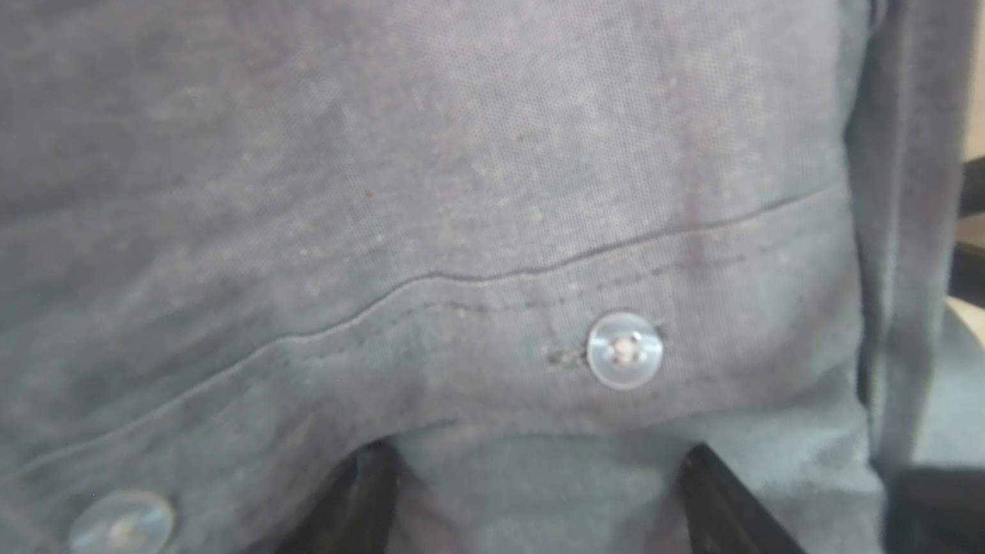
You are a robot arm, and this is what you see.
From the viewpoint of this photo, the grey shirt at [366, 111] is seven centimetres away.
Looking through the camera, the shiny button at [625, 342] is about eight centimetres away.
